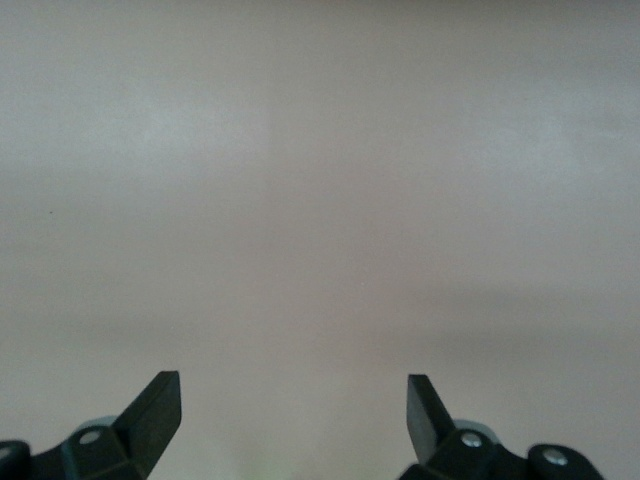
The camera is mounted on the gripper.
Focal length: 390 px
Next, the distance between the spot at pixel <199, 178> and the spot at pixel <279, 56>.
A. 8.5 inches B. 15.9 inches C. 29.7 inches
A
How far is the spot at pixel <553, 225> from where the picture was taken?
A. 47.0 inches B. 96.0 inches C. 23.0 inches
C
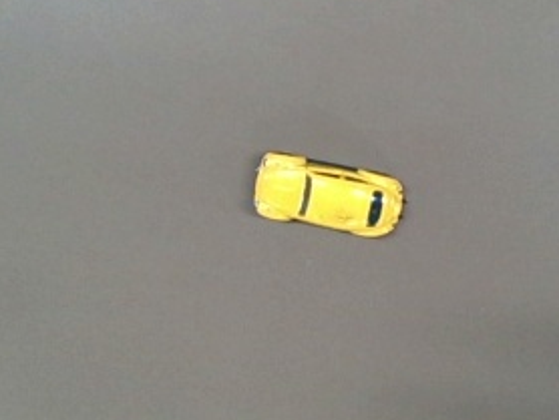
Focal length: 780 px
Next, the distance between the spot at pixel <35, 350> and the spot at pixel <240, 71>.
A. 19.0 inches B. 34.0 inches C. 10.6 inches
C
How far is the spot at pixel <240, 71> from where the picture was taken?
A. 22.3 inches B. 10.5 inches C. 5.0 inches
A
